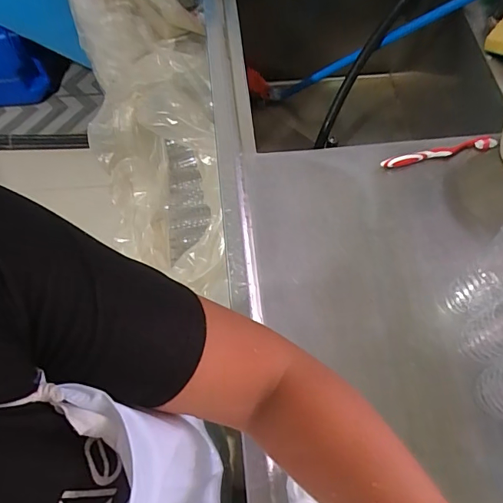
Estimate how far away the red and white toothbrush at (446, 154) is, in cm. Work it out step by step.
Opposite edges: (380, 163), (498, 140)
Actual size across the line of sight ≈ 18.1 cm
Size in pixels = √((498 − 380)² + (163 − 140)²) = 120 px
Focal length ≈ 440 px
Depth = focal length × actual size ÷ size in pixels = 440 × 18.1 ÷ 120 = 66.4 cm
